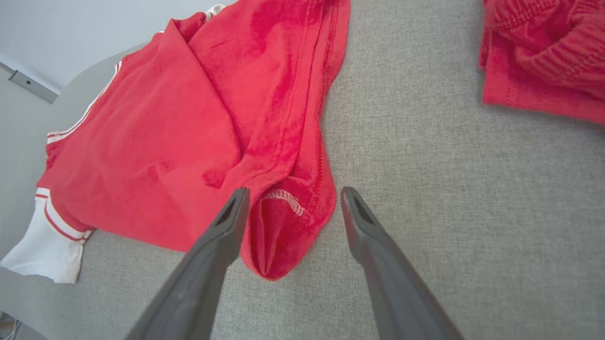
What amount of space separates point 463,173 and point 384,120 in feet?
0.19

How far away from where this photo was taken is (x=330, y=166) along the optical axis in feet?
0.52

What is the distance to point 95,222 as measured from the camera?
0.20 meters

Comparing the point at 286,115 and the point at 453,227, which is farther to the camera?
the point at 286,115

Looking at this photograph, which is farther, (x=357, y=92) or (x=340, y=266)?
(x=357, y=92)

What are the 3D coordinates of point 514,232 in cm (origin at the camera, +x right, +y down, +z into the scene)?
(10.8, 3.2, 11.3)

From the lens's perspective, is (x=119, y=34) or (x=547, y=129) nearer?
(x=547, y=129)

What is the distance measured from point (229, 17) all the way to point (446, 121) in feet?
0.72

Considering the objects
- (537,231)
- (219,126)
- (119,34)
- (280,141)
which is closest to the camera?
(537,231)

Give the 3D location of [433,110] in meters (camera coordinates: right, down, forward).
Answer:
(0.085, -0.038, 0.148)

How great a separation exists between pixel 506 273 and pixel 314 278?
99 millimetres

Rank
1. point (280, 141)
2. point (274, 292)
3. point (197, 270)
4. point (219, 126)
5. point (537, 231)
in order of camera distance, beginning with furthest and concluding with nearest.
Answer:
point (219, 126) → point (280, 141) → point (274, 292) → point (537, 231) → point (197, 270)

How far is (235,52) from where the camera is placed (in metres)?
0.23

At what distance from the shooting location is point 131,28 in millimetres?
569

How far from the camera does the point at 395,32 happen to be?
0.616ft

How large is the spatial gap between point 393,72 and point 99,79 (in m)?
0.49

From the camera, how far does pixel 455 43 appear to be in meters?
0.16

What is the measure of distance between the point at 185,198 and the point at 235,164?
0.150ft

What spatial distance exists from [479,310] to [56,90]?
1304 millimetres

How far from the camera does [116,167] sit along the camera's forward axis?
217 millimetres

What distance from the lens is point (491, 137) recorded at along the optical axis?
0.13 metres

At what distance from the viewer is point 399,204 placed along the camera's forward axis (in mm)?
135

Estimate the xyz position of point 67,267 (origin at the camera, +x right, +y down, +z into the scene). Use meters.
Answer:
(-0.233, 0.098, 0.220)
